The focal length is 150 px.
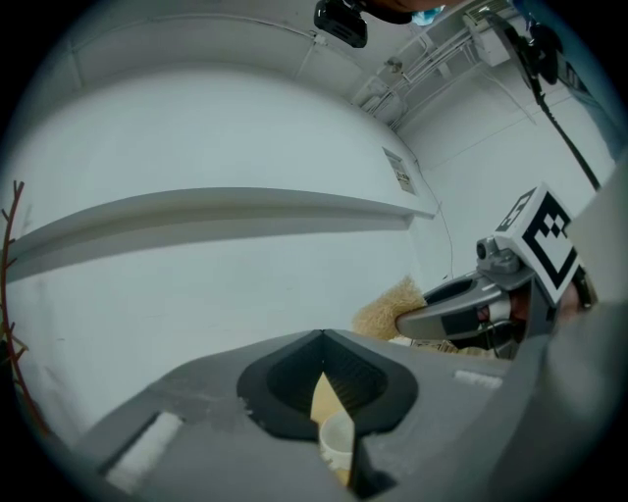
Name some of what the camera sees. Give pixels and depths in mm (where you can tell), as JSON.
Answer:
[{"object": "cup", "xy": [338, 444]}, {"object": "scrubber", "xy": [390, 312], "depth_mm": 144}]

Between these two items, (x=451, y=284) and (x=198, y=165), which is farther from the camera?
(x=198, y=165)

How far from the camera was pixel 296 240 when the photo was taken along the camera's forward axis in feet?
2.445

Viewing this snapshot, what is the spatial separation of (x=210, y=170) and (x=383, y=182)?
3.735 feet

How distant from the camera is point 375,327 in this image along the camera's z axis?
15.3 centimetres

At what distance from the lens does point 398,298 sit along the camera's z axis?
0.141 metres

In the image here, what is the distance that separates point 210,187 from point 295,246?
1.489 feet

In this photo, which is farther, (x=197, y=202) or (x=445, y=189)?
(x=445, y=189)

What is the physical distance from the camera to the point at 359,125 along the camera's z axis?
119.6 centimetres

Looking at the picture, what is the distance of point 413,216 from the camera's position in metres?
1.343

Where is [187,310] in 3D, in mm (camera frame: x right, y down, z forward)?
(-490, 221, 444)

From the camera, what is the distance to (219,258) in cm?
55.0

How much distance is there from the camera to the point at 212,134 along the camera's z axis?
18.98 inches

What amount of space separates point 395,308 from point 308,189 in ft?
2.090

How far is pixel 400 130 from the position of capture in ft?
5.643

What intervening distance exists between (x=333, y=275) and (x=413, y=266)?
100.1cm

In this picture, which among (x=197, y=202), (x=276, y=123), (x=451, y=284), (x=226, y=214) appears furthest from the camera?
(x=276, y=123)

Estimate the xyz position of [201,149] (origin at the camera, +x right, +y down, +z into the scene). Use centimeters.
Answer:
(-47.3, -43.2, 45.0)
